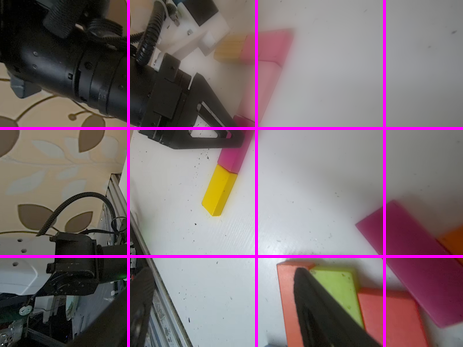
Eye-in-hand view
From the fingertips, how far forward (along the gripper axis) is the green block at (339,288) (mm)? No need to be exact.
Roughly 26 mm.
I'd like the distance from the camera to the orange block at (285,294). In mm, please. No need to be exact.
Roughly 162 mm.
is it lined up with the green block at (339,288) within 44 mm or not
No.
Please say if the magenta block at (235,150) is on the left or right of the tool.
Right.
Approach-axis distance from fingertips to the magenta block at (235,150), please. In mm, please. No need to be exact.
Roughly 151 mm.
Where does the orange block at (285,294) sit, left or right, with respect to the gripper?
Right.
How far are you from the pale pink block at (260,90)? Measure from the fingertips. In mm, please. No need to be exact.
Roughly 182 mm.
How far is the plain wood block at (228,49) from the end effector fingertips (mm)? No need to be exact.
Roughly 261 mm.
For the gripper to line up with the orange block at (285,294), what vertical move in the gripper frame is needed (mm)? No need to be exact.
Down 72 mm.
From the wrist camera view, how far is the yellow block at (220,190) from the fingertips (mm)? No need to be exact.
Roughly 146 mm.
